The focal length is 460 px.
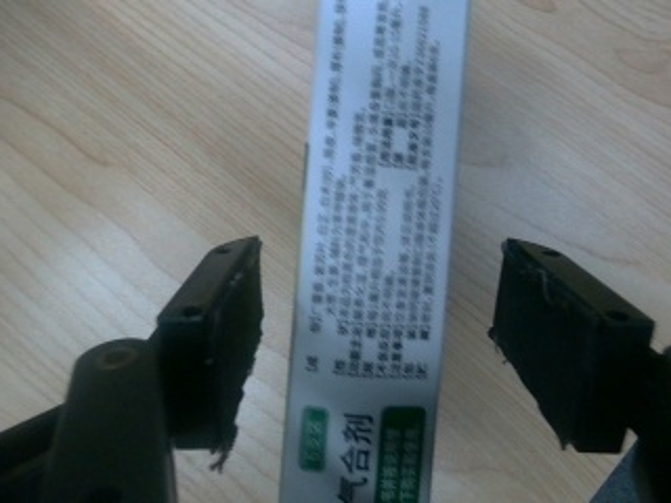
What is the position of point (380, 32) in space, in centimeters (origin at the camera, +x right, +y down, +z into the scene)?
(0.8, -3.9, 8.0)

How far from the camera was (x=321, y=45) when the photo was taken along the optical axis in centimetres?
8.1

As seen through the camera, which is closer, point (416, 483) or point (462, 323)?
point (416, 483)

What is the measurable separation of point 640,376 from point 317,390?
0.170 ft

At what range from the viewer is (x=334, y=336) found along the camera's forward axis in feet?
0.266

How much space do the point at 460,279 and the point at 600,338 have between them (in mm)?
106

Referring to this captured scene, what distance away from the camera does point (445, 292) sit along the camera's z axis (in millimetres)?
83

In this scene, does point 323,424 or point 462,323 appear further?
point 462,323

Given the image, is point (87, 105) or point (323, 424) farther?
point (87, 105)

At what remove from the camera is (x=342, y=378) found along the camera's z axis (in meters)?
0.081

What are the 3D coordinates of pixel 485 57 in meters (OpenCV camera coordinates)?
(0.057, -0.074, 0.173)

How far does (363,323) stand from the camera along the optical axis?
3.17 inches

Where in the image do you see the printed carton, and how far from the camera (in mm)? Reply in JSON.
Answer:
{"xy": [378, 260], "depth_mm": 81}

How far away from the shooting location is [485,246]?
17.5cm

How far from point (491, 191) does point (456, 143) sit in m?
0.100

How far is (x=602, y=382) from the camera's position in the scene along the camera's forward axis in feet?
0.231

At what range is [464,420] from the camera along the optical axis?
0.175m

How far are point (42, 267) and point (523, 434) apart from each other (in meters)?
0.195
